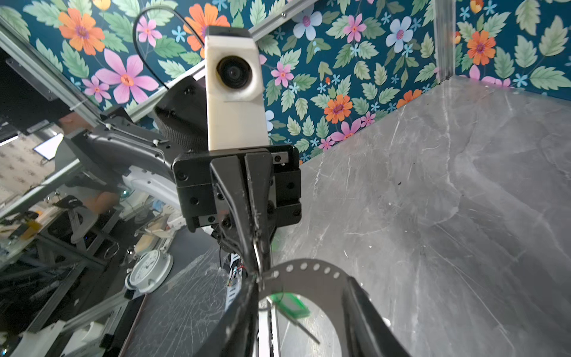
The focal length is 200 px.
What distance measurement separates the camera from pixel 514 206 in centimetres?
33.6

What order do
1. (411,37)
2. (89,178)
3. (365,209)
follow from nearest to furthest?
1. (89,178)
2. (365,209)
3. (411,37)

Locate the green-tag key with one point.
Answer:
(290, 304)

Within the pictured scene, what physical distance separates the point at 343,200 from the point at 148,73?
2.056 ft

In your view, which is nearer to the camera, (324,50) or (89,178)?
(89,178)

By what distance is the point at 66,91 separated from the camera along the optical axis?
0.522 m

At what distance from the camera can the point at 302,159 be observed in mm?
795

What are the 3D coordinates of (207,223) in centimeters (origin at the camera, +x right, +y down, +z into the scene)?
(-8.1, 4.3, 17.6)

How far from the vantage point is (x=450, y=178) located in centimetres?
42.2

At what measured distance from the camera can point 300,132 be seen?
2.427 ft

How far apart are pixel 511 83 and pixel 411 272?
56.0 centimetres

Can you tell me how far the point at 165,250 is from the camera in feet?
2.327

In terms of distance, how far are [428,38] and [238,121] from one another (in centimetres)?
77.0

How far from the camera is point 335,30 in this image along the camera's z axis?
594mm

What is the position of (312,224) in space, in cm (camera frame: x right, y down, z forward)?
(3.4, 12.5, 51.1)

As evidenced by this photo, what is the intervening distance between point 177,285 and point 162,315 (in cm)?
6.9

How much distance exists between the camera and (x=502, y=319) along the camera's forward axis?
0.260 meters

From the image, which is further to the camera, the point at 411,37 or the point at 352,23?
the point at 411,37
